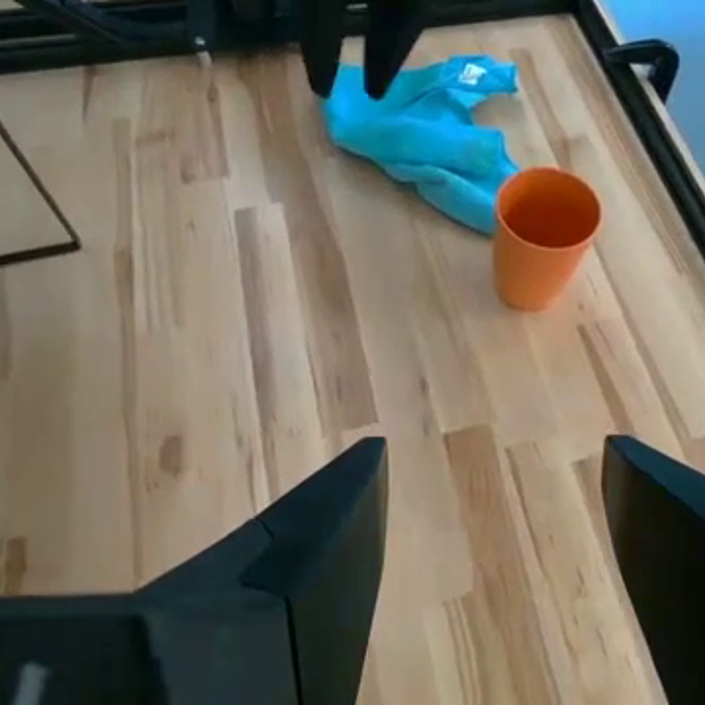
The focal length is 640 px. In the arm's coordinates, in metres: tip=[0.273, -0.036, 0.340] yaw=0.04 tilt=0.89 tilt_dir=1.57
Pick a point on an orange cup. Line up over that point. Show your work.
Orange cup: pixel (545, 198)
Spot straight below the gripper: (432, 654)
Error right in the image ~ 0.084 m
Error up in the image ~ 0.321 m
Image right, in the arm's axes = (cos(yaw), sin(yaw)) = (cos(0.04), sin(0.04)) = (0.999, 0.040)
Image up, in the arm's axes = (-sin(yaw), cos(yaw)) = (-0.040, 0.999)
Move = error right * image right + error up * image up = 0.084 * (0.999, 0.040) + 0.321 * (-0.040, 0.999) = (0.071, 0.324) m
Goal = tip + move = (0.273, -0.036) + (0.071, 0.324) = (0.344, 0.288) m
Distance to move = sqrt(0.071**2 + 0.324**2) = 0.332 m
Lined up before the move (within 0.02 m)? 0.332 >= 0.02, so no
